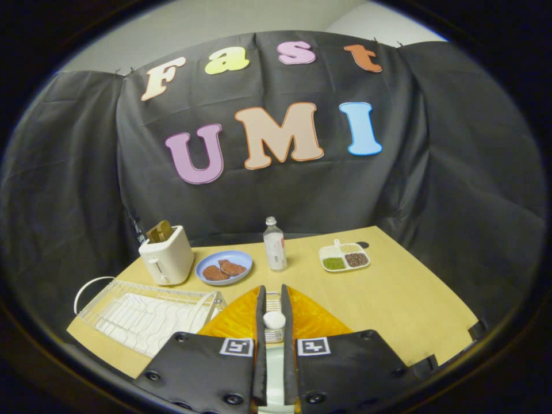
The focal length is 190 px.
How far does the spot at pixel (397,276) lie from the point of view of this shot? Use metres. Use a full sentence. The camera is separated from the spot at pixel (397,276) by 0.425 m.
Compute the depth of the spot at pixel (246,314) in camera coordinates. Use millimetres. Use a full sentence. The distance between the lens and the spot at pixel (246,314) is 93 mm.
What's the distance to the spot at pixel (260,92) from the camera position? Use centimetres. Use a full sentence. The spot at pixel (260,92) has a depth from the camera of 76.3 cm.
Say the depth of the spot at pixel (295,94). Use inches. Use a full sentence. The distance between the lens and the spot at pixel (295,94) is 30.0 in.
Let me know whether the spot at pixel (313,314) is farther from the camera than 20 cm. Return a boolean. False
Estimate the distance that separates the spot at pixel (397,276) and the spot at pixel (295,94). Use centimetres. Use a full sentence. The distance of the spot at pixel (397,276) from the spot at pixel (295,94) is about 96.2 cm.
